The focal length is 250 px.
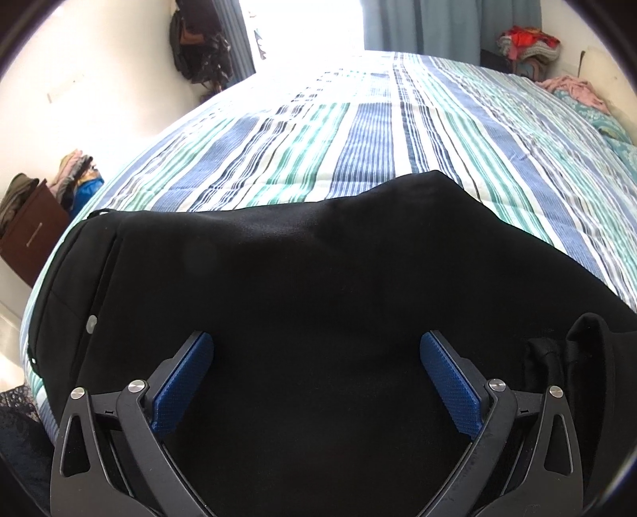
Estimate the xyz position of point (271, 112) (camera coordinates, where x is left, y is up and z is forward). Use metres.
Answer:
(0.077, 0.261, 0.364)

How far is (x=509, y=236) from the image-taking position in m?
0.102

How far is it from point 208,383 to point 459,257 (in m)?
0.134

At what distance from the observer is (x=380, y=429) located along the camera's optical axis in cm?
7.8

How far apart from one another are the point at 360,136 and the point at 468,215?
0.193 metres

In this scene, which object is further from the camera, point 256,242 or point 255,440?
point 256,242

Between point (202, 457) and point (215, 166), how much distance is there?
0.295m

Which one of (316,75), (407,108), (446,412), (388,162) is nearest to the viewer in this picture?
(446,412)

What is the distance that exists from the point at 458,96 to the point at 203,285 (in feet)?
2.004

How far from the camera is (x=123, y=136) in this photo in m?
1.252

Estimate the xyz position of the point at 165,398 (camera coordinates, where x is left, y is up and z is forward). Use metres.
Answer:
(0.049, -0.044, 0.061)

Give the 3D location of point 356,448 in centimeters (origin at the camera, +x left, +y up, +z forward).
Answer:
(-1.5, -7.1, 7.4)

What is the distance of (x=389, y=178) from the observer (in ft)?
0.631

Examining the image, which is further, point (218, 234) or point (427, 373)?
point (218, 234)

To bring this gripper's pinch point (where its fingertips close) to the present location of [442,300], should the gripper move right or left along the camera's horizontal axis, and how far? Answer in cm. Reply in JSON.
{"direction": "right", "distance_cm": 6.0}

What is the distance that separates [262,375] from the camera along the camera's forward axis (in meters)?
0.094

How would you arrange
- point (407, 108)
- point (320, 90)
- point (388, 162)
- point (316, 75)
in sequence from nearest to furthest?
1. point (388, 162)
2. point (407, 108)
3. point (320, 90)
4. point (316, 75)

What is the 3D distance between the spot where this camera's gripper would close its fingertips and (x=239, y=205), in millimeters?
129

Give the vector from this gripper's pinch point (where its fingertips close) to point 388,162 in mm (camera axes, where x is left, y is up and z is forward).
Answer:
(-68, 129, 79)

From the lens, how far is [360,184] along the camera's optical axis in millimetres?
193

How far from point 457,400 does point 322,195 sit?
16.6cm

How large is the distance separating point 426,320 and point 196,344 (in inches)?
3.98

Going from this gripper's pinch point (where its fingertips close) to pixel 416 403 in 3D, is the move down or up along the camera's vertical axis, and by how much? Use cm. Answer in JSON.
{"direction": "down", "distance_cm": 2.1}

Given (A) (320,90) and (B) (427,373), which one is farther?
(A) (320,90)

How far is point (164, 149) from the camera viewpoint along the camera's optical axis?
1.189 ft

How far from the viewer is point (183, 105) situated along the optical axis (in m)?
1.731

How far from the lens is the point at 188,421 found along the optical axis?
0.269ft
